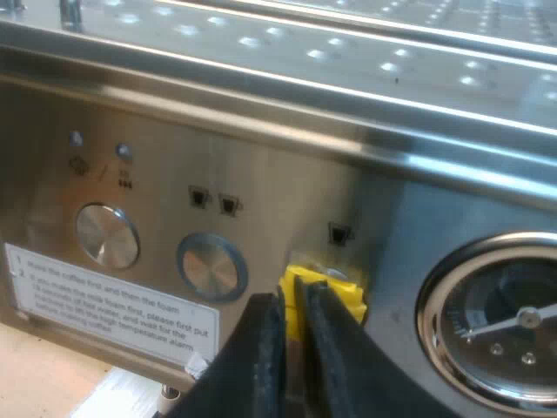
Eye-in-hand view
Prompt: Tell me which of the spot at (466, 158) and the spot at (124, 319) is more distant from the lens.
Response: the spot at (124, 319)

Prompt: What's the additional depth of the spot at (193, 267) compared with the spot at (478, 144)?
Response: 3.3 centimetres

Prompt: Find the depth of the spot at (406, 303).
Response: 11.8 centimetres

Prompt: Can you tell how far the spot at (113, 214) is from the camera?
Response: 13.6 centimetres

